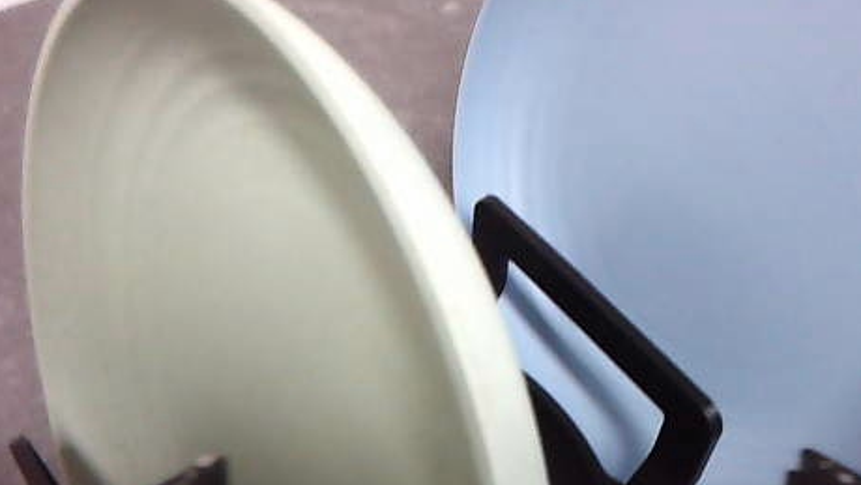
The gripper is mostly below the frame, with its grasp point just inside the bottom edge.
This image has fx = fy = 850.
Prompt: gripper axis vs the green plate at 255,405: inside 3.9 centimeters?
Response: No.

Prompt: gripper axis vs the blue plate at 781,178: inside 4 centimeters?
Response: No.

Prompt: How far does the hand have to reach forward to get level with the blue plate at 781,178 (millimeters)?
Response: 124 millimeters.

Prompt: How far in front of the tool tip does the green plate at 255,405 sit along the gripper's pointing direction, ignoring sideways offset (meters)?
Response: 0.061 meters.

